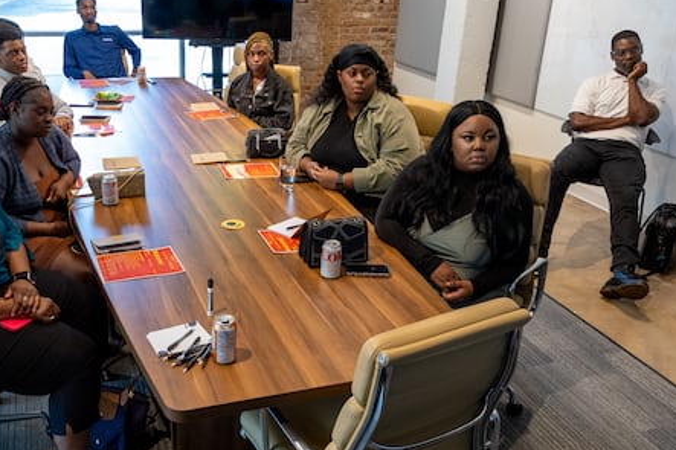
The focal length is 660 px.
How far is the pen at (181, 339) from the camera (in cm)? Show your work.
Opposite edges: (167, 351), (193, 328)
Real size across the view ≈ 9.1 cm
Apparent size = √((193 − 167)² + (351 − 328)²) = 35 px
Distance from the camera = focal length × real size / apparent size = 660 × 9.1 / 35 = 171.6 cm
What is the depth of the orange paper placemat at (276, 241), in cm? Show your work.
Opposite edges: (258, 232), (299, 244)
Real size across the view ≈ 15.1 cm
Apparent size = √((299 − 258)² + (244 − 232)²) = 43 px
Distance from the camera = focal length × real size / apparent size = 660 × 15.1 / 43 = 231.8 cm
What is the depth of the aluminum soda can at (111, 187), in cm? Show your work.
Opposite edges: (110, 172), (110, 206)
Real size across the view ≈ 13.7 cm
Apparent size = 206 − 172 = 34 px
Distance from the camera = focal length × real size / apparent size = 660 × 13.7 / 34 = 265.9 cm
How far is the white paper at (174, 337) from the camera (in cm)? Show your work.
Opposite edges: (150, 345), (207, 331)
Real size across the view ≈ 15.6 cm
Apparent size = √((207 − 150)² + (345 − 331)²) = 59 px
Distance from the camera = focal length × real size / apparent size = 660 × 15.6 / 59 = 174.5 cm
